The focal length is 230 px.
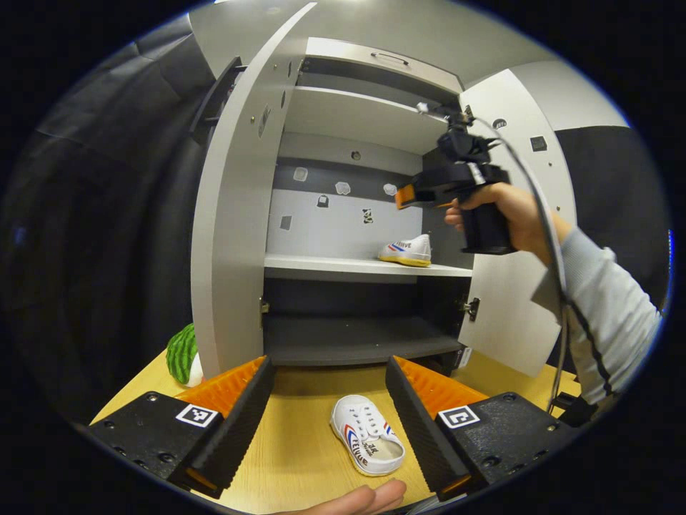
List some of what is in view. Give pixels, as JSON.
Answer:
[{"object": "counter", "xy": [295, 458]}, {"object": "cabinet", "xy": [231, 235]}]

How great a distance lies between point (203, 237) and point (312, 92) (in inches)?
19.50

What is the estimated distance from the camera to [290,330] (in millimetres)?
541

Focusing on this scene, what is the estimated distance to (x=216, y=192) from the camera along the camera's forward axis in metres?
0.124

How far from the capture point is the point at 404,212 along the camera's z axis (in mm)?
726

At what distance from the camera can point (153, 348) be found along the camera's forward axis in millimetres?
589

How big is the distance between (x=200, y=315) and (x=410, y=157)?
2.585 ft

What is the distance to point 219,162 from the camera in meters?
0.121

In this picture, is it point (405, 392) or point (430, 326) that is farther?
point (430, 326)

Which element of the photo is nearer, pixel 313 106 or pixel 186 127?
pixel 313 106

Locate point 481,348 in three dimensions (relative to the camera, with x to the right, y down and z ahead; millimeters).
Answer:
(309, 224, 396)

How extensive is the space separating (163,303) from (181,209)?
441 millimetres

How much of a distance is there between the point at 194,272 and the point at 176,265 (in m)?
0.860

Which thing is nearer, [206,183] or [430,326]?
[206,183]

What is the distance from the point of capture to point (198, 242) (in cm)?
12.5

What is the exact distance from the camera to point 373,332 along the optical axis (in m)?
0.568

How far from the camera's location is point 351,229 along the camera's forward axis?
695 mm

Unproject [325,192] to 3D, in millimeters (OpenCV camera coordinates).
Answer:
(-50, -216, 646)
